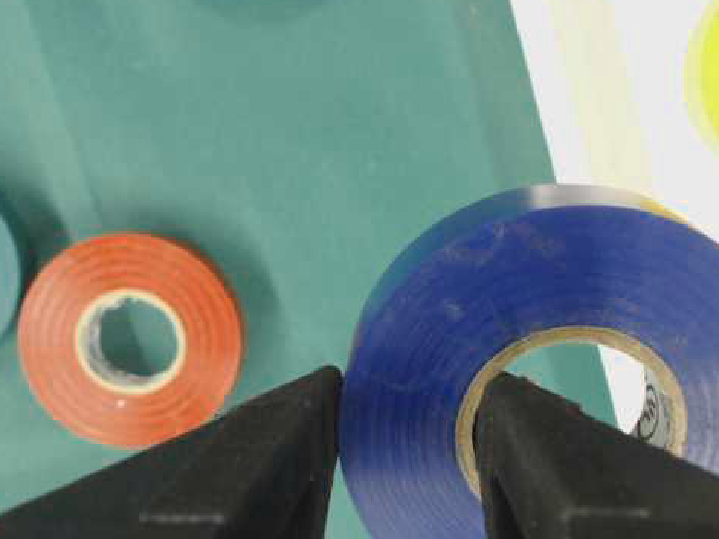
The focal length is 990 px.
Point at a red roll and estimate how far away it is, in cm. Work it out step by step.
Position in the image: (109, 406)
Opposite edges: (27, 379), (233, 297)
Span in pixels = √((233 − 27)² + (379 − 297)²) = 222 px
Actual span ≈ 7.4 cm
Distance = focal length × actual span / span in pixels = 990 × 7.4 / 222 = 33.0 cm
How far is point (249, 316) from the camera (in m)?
0.350
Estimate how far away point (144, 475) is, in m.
0.102
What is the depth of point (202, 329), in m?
0.333
